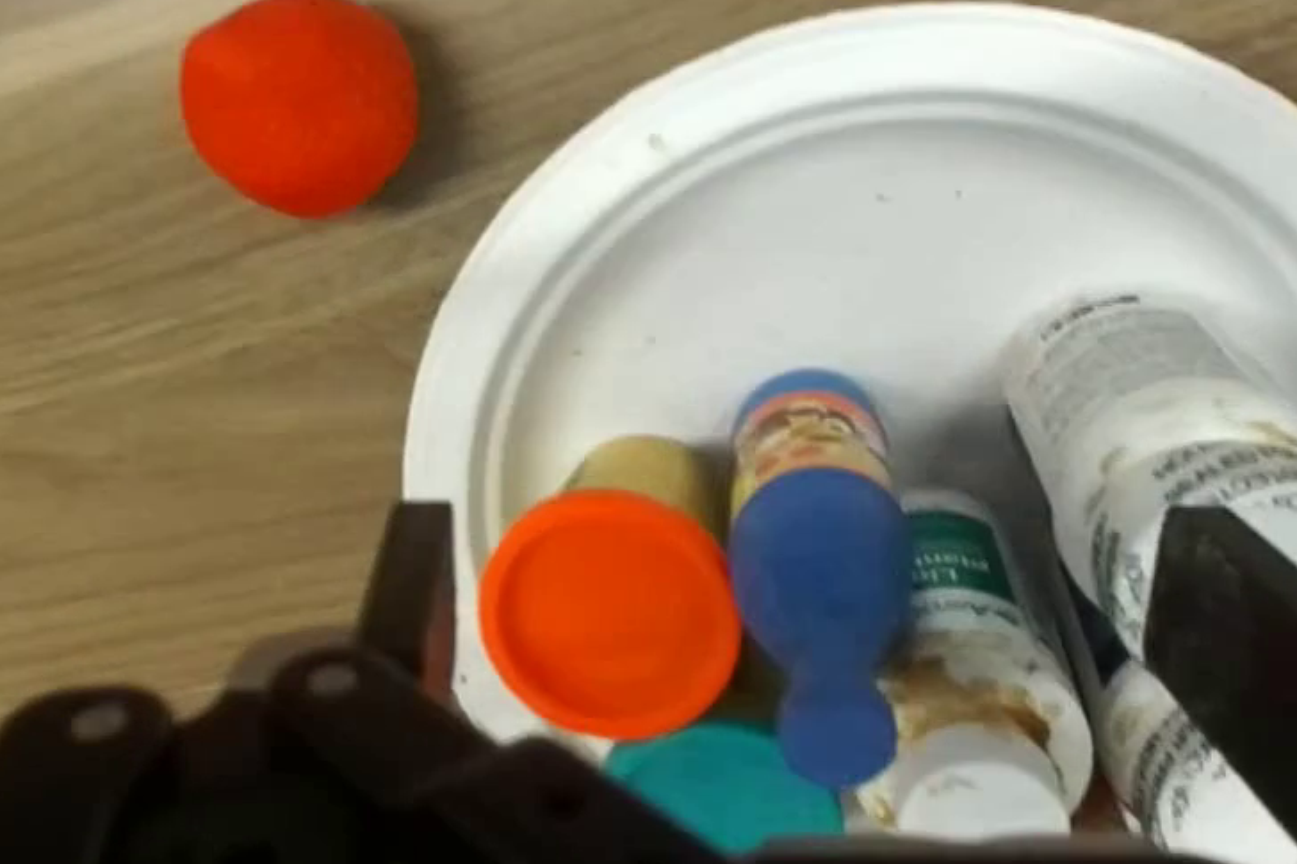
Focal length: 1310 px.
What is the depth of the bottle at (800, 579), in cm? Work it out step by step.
True size ≈ 2.9 cm
Endpoints: (733, 579), (907, 579)
Size in the image = 907 − 733 = 174 px
Depth = focal length × true size / size in the image = 1310 × 2.9 / 174 = 21.8 cm
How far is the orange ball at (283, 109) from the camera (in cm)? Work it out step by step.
True size ≈ 4.3 cm
Endpoints: (192, 140), (412, 67)
Size in the image = √((412 − 192)² + (140 − 67)²) = 232 px
Depth = focal length × true size / size in the image = 1310 × 4.3 / 232 = 24.3 cm
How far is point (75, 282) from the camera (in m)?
0.303
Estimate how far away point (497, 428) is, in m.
0.287
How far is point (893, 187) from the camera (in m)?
0.266
